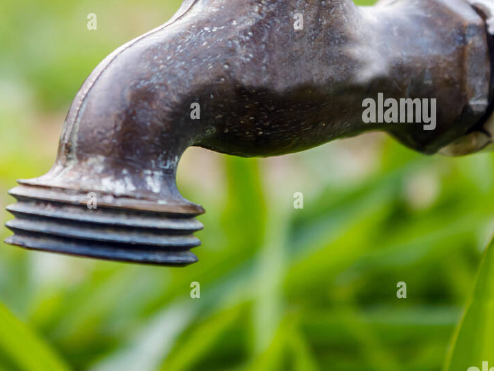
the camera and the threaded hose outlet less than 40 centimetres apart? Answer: yes
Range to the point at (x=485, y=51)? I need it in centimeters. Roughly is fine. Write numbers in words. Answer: twenty-five centimetres
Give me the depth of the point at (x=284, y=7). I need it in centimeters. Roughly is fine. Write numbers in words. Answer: twenty-three centimetres
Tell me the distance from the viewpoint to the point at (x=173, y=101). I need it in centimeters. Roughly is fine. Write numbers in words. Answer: twenty-two centimetres
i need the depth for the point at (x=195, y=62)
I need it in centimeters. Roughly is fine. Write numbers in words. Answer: twenty-two centimetres
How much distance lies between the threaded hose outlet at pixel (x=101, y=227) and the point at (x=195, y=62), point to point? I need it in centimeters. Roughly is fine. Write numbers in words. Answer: three centimetres
